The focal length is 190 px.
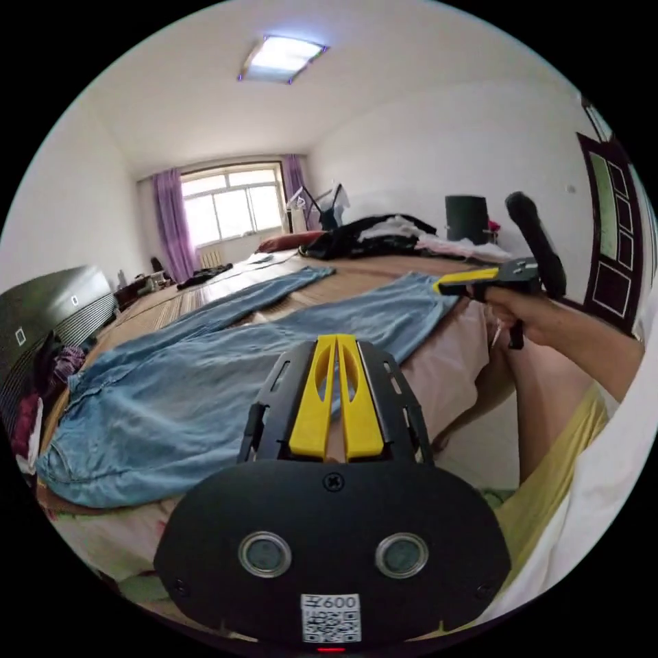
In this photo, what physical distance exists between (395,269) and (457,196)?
204.2 centimetres

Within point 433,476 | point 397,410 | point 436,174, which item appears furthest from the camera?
point 436,174

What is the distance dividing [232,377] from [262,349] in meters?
0.079

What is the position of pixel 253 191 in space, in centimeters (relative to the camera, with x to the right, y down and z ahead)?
(-190.6, -347.6, 367.5)

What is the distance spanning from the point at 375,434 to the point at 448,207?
107.98 inches

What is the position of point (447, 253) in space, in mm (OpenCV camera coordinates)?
(478, -344, 678)

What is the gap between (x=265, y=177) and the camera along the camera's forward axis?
3.668 metres

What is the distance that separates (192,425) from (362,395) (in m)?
0.239

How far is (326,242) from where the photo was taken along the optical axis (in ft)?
3.323

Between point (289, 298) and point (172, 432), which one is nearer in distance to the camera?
point (172, 432)

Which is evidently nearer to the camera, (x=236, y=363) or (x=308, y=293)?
(x=236, y=363)

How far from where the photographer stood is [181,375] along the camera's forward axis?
0.894 ft

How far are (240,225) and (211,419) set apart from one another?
4.955m

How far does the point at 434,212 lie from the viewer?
2387 millimetres

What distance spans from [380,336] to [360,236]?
925mm

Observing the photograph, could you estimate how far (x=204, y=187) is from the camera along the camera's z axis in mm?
2987

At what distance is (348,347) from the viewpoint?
114 mm

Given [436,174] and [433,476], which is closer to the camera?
[433,476]

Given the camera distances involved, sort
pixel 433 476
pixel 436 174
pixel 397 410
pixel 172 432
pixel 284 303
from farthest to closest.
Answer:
pixel 436 174, pixel 284 303, pixel 172 432, pixel 397 410, pixel 433 476

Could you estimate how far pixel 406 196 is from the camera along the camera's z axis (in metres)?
2.589

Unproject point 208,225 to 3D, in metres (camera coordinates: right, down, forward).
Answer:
(-2.785, -2.468, 3.400)

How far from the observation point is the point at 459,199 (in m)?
1.601

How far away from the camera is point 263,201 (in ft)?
12.830
